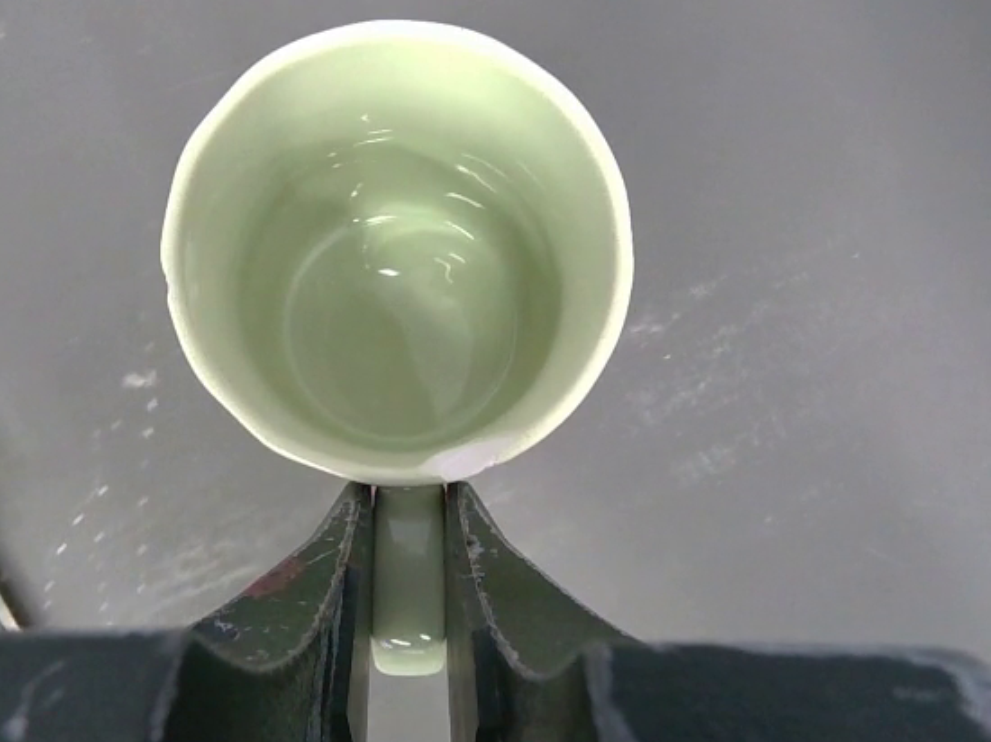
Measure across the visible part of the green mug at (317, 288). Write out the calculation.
Actual size ~ 7.9 cm
Edge pixels: (169, 207), (561, 421)
Apparent size = sqrt((561 - 169)**2 + (421 - 207)**2) = 447 px
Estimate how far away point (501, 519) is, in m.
0.270
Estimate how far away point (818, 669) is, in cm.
3.3
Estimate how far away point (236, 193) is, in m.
0.135
